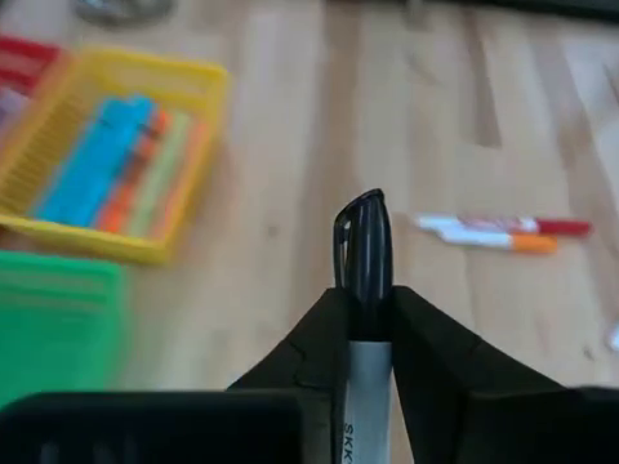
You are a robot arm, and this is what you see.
- the black-capped marker near (x=361, y=263) observed depth: 10.2 cm
- less depth (point (x=537, y=223) vs point (x=418, y=130)): point (x=537, y=223)
- foreground pick, point (x=68, y=74) vs point (x=468, y=22): point (x=68, y=74)
- point (x=454, y=398) to the black-capped marker near (x=361, y=263) straight line: 4.5 cm
- camera depth of point (x=600, y=235): 31.3 cm
